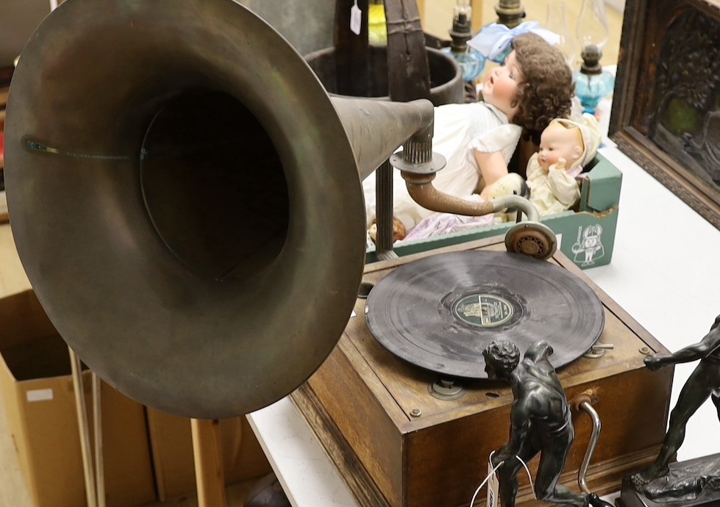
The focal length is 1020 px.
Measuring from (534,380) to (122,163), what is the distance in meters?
0.60

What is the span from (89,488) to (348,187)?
1499mm

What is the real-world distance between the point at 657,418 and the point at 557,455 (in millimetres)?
275

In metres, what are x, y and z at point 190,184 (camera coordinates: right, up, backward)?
(-0.23, 0.09, -1.39)

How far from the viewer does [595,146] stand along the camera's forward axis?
79.4 inches

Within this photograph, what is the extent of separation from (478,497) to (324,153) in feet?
1.96

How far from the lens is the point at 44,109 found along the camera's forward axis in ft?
3.97

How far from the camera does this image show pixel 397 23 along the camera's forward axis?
1979 mm

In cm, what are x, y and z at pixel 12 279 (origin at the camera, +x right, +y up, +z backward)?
(-109, -8, -320)

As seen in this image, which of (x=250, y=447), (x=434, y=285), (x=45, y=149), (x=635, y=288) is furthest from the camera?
(x=250, y=447)

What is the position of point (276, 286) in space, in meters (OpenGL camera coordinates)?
(-0.10, -0.04, -1.20)

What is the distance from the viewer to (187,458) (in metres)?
2.40

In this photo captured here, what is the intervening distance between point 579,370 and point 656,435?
0.65ft

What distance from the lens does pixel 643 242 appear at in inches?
81.2

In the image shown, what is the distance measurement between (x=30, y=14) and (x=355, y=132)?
9.59ft

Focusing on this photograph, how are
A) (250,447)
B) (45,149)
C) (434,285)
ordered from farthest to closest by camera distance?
(250,447)
(434,285)
(45,149)

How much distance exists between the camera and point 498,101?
2162 mm

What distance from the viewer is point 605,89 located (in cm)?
243

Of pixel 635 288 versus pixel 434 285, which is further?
pixel 635 288

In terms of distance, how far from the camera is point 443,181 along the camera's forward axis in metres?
2.10

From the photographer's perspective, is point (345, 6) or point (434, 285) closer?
point (434, 285)

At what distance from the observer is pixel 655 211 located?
85.3 inches

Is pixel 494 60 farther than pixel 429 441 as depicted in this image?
Yes
